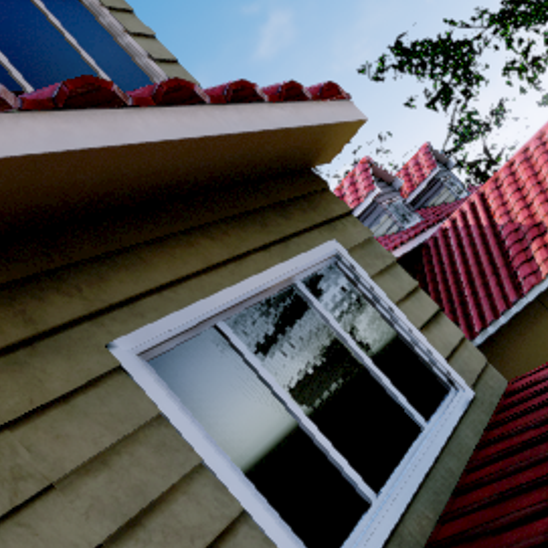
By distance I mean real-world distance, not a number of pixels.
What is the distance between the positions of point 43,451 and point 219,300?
3.85 feet

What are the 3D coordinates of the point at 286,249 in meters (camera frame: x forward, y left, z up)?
(4.01, -0.10, 0.15)

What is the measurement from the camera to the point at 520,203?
49.4 ft

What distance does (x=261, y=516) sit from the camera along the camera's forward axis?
2662mm

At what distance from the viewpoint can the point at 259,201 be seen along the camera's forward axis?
4.19m

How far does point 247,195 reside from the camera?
13.7 ft

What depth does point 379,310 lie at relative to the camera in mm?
4229

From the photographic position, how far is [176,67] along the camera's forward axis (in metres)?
4.71

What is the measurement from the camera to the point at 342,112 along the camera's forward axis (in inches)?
184

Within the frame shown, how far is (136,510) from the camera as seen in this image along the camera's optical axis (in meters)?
2.42

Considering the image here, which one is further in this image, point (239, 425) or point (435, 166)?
point (435, 166)

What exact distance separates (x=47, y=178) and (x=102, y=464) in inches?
43.4

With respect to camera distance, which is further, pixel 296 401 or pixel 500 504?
pixel 296 401

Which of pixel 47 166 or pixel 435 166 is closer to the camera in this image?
pixel 47 166

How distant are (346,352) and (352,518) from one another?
102cm

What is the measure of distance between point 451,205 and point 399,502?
69.2 feet

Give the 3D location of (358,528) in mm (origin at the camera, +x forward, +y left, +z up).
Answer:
(2926, -399, -1134)

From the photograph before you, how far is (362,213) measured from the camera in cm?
2003

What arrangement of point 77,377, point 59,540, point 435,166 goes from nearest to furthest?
point 59,540 → point 77,377 → point 435,166

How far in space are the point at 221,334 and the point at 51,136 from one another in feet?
3.88

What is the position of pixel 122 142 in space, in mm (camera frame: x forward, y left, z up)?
(2897, 601, 557)

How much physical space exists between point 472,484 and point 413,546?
513 mm

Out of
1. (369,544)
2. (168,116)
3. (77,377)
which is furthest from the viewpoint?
(168,116)
